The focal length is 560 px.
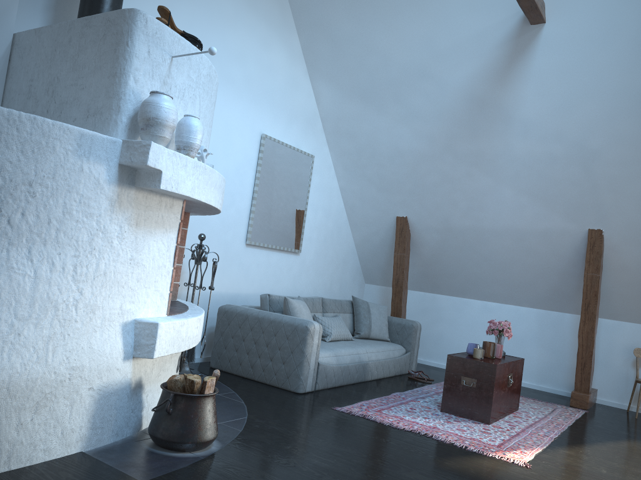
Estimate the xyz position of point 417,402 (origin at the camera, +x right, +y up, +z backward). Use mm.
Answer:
(871, -1454, -4969)

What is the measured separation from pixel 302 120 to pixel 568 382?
434 centimetres

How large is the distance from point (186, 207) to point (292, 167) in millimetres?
2580

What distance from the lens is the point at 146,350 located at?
9.96ft

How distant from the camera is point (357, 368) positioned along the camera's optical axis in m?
5.43

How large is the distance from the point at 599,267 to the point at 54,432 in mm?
5222

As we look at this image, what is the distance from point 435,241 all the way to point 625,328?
2.31 meters

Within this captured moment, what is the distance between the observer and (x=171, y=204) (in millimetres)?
3271

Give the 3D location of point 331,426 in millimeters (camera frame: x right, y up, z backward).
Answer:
(76, -1288, -3827)

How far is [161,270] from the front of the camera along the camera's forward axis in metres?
3.25

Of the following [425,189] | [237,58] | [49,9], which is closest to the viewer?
[49,9]

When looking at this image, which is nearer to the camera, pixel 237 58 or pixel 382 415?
pixel 382 415

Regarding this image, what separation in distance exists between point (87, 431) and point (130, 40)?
2.04m

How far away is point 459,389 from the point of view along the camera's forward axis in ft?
15.3

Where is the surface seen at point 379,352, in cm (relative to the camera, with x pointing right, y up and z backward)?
(63, -120, -593)

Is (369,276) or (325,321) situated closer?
(325,321)

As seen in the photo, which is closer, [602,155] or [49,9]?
[49,9]

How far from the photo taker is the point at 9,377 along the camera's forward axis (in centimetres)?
240

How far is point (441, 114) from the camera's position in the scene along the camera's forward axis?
592cm

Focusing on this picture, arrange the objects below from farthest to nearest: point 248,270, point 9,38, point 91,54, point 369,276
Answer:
point 369,276, point 248,270, point 9,38, point 91,54

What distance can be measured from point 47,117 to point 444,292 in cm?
542

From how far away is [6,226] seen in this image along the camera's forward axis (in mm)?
2527

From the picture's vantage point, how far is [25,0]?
380 centimetres
